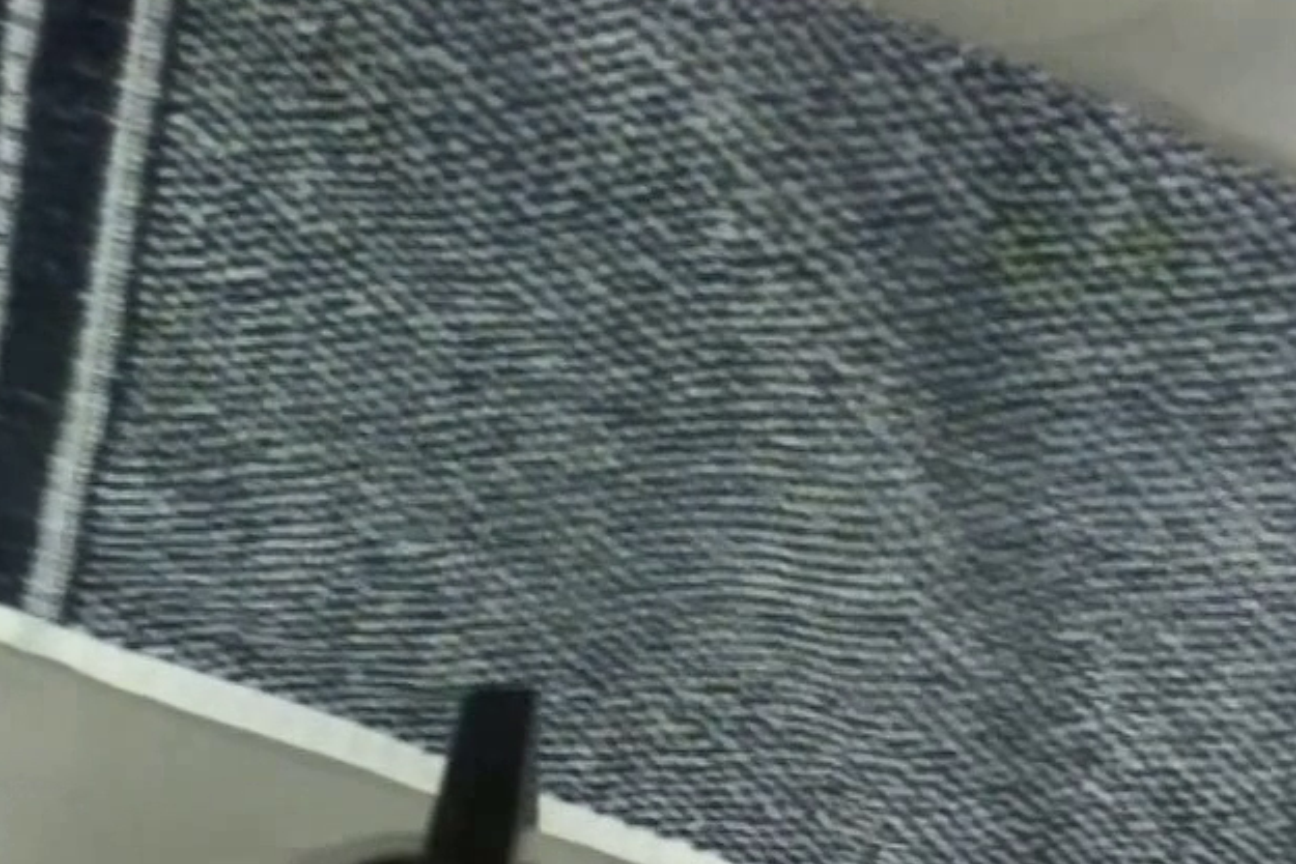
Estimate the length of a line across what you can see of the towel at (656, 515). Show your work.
Physical span: about 15.6 cm
Opposite edges: (555, 797), (842, 2)
Apparent span = sqrt((842 - 555)^2 + (797 - 2)^2) = 845 px
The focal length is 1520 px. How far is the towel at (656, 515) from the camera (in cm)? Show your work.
Distance from the camera = focal length * physical span / apparent span = 1520 * 15.6 / 845 = 28.1 cm
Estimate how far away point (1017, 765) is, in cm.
29.0
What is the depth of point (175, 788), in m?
0.309
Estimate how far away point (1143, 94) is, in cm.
24.7
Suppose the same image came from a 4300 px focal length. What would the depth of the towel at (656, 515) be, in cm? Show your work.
Distance from the camera = focal length * physical span / apparent span = 4300 * 15.6 / 845 = 79.4 cm
